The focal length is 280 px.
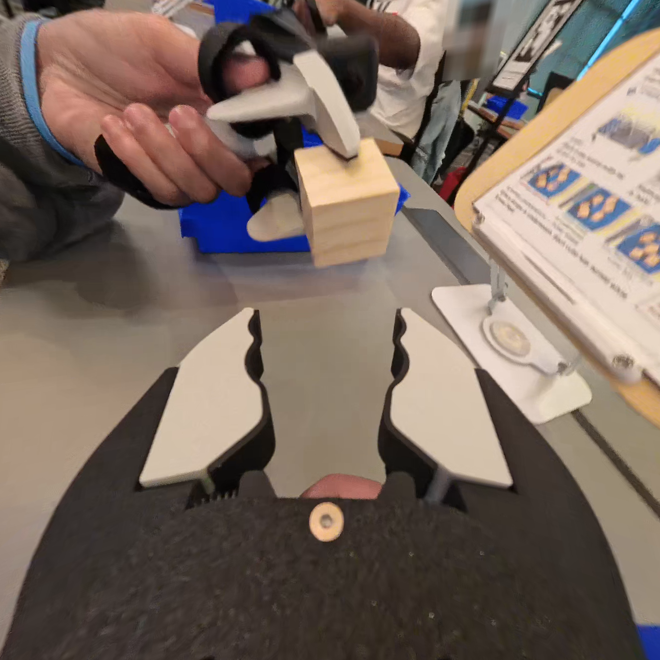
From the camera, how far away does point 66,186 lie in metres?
0.22

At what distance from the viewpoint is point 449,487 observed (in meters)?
0.06

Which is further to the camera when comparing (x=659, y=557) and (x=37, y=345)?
(x=659, y=557)

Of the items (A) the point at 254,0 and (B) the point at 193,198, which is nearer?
(B) the point at 193,198

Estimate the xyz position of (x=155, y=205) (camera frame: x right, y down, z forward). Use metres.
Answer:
(-0.119, -0.085, 0.189)

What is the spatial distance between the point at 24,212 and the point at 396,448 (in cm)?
32.4

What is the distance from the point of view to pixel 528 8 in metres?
4.16

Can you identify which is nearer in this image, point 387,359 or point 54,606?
point 54,606

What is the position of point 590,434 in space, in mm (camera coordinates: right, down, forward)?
(325, 131, 346)

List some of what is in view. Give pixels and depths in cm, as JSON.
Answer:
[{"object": "grey bench", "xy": [107, 321], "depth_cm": 26.1}]

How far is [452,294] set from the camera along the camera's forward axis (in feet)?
1.47

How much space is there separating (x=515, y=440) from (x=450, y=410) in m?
0.02

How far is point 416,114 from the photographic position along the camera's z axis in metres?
1.13

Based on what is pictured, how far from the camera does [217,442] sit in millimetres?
67

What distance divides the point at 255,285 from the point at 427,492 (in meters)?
0.32

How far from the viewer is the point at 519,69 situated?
874 mm

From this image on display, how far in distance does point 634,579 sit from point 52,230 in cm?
61.1

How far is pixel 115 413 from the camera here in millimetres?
217
